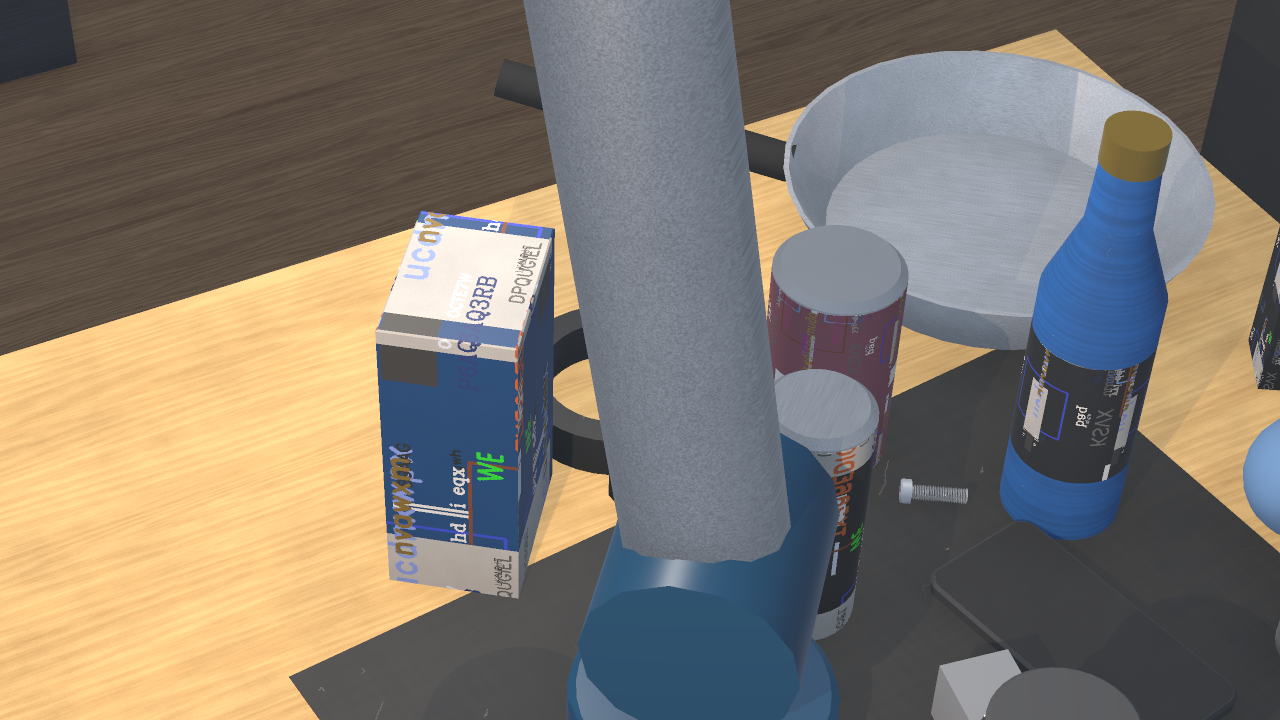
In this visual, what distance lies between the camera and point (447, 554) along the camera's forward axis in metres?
1.12

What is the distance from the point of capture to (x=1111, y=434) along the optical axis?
1.13m

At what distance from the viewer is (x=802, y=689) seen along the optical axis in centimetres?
105.6

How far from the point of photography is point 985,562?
3.783ft

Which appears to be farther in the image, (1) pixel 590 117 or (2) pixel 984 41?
(2) pixel 984 41

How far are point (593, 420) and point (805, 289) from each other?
0.459 ft

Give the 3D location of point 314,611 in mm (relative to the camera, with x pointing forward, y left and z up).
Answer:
(1127, 155, -120)

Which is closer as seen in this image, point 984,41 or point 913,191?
point 913,191

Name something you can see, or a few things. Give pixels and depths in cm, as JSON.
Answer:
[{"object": "bottle", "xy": [1092, 344], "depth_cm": 109.0}, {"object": "box", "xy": [467, 402], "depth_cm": 105.3}]

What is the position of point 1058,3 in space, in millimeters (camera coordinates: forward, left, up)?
(2809, -497, 423)

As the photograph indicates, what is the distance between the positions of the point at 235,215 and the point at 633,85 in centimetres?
171.8

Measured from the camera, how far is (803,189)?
1.33m

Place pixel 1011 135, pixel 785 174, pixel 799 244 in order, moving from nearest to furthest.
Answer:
1. pixel 799 244
2. pixel 785 174
3. pixel 1011 135

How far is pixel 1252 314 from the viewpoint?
4.297ft

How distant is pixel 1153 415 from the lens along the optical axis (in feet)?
4.09

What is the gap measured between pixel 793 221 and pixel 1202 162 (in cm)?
23.3

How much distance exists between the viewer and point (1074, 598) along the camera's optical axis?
1138mm

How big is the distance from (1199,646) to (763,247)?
13.81 inches
